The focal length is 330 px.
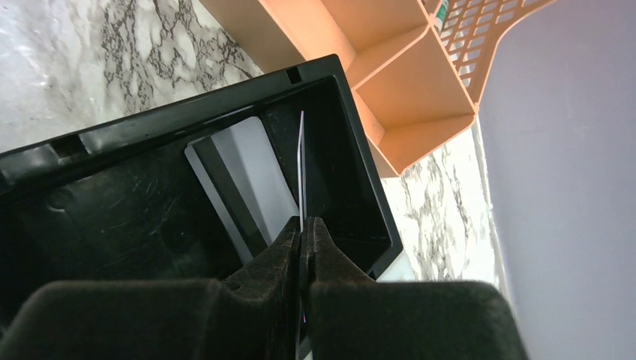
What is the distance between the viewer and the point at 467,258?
0.426 meters

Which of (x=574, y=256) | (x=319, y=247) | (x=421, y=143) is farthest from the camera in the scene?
(x=574, y=256)

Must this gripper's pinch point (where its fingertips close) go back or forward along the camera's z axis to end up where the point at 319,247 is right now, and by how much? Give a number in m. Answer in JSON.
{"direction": "back", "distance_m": 0.048}

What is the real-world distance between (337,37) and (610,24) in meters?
0.334

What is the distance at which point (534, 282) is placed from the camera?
50.5 centimetres

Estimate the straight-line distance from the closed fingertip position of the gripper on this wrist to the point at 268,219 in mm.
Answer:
77

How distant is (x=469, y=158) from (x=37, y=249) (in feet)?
1.482

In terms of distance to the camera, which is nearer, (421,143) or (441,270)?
(421,143)

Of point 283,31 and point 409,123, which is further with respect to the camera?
point 409,123

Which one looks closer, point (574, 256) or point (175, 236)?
point (175, 236)

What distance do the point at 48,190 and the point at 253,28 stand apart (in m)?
0.139

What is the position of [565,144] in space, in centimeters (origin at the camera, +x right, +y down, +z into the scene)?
(31.9, -4.9, 41.9)

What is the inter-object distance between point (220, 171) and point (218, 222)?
0.031 m

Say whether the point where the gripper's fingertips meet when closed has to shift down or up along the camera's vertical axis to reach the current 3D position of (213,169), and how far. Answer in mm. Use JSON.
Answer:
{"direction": "up", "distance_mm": 26}

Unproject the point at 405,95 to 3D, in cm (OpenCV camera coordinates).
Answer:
(6.9, -7.0, 26.3)

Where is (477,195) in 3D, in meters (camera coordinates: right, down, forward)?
(0.221, 0.019, 0.456)

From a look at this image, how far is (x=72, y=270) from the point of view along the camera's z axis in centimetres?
15.1

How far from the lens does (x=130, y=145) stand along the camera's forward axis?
4.04 inches

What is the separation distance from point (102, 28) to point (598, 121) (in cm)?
49.9

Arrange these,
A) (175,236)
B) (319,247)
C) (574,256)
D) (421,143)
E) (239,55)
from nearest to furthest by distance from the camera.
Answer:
(319,247) < (175,236) < (239,55) < (421,143) < (574,256)

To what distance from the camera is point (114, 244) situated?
162 millimetres

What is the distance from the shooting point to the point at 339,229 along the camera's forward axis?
0.215 m

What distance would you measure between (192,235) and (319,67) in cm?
11.8

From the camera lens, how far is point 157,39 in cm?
18.2

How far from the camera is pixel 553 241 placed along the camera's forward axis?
1.526 ft

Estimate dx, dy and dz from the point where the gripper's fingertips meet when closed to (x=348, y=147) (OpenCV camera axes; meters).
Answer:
(0.022, -0.037, 0.028)

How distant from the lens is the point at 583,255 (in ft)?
1.458
